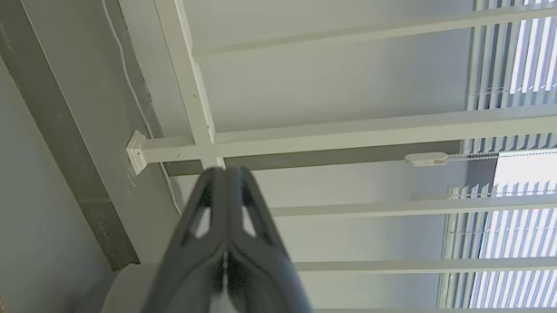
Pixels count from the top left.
closest to lens, the point at (64,161) or the point at (176,139) - The point at (64,161).
closest to lens, the point at (280,94) or the point at (46,206) - The point at (46,206).
closest to lens, the point at (341,222) or the point at (341,60) - The point at (341,60).
the point at (315,165) depth from viewpoint - 1172 mm.
